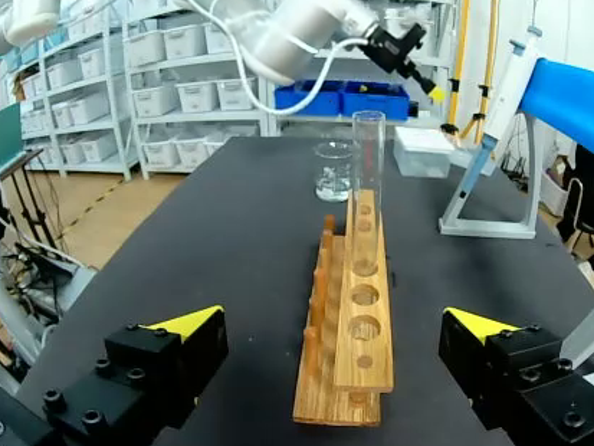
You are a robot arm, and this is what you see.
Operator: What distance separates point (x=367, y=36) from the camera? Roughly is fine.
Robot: About 46 cm
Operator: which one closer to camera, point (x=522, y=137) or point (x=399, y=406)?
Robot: Point (x=399, y=406)
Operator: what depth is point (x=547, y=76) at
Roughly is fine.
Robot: About 20 cm
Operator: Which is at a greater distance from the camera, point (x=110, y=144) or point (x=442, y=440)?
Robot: Point (x=110, y=144)
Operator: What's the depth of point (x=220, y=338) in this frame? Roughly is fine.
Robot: About 11 cm
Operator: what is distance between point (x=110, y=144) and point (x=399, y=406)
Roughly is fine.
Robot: About 324 cm
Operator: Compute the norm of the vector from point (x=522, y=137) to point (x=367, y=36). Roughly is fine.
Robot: About 239 cm
